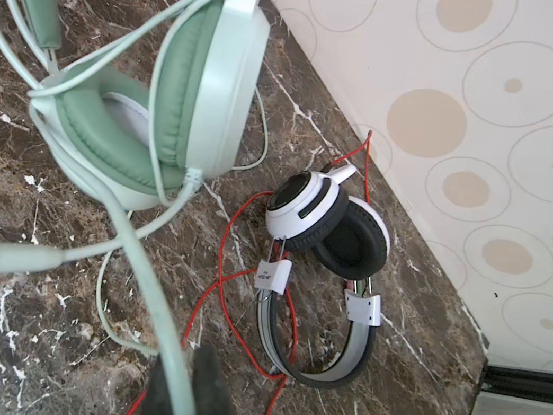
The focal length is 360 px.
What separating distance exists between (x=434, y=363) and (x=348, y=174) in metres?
0.35

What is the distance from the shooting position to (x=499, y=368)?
763 mm

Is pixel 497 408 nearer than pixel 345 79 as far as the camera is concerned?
No

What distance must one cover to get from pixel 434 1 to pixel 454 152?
20.6cm

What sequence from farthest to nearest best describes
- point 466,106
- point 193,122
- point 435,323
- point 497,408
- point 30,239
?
point 497,408, point 435,323, point 466,106, point 30,239, point 193,122

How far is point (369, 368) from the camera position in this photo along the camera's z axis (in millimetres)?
546

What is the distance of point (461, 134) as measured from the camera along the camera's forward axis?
0.59 m

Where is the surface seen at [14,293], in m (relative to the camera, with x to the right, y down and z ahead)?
(-0.230, 0.074, 0.277)

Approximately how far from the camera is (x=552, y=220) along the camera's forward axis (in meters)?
0.59

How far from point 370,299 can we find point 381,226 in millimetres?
89

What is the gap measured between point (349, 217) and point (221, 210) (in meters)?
0.15

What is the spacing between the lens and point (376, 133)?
65.1cm

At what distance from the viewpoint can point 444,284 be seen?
709 mm

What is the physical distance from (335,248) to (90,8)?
1.378 ft

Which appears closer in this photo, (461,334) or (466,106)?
(466,106)

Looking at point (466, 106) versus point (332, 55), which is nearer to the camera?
point (466, 106)

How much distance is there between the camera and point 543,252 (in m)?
0.62

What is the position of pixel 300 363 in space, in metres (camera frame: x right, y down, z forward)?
(0.021, 0.172, 0.473)

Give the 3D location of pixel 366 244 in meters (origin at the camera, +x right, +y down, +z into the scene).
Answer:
(0.096, 0.037, 0.458)

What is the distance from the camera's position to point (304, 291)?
501 mm

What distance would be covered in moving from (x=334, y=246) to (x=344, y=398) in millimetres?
173

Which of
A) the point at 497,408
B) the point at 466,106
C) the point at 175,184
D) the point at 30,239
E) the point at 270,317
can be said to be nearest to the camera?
the point at 175,184

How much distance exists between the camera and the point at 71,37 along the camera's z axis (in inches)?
13.88
